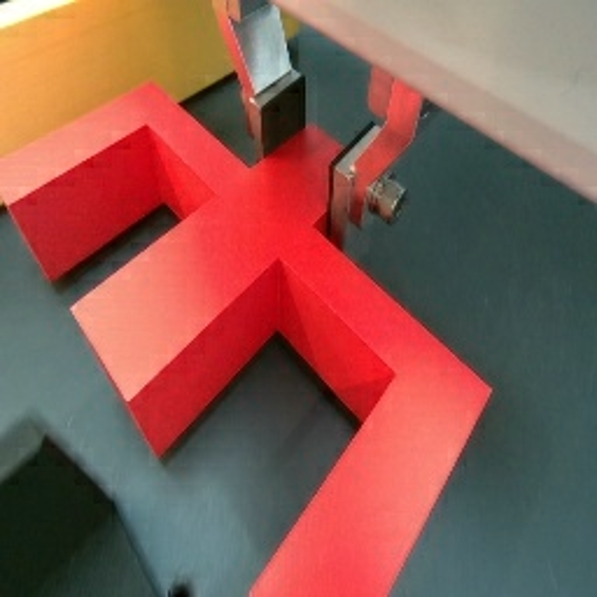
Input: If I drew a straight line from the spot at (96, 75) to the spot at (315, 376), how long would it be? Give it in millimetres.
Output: 139 millimetres
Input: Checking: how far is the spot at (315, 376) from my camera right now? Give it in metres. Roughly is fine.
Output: 0.13 metres
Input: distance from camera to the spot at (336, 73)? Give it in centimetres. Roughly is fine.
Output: 23 centimetres
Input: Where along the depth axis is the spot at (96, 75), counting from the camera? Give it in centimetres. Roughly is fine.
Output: 16 centimetres
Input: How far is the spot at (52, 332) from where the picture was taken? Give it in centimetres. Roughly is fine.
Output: 14 centimetres
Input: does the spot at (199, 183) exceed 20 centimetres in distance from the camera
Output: No
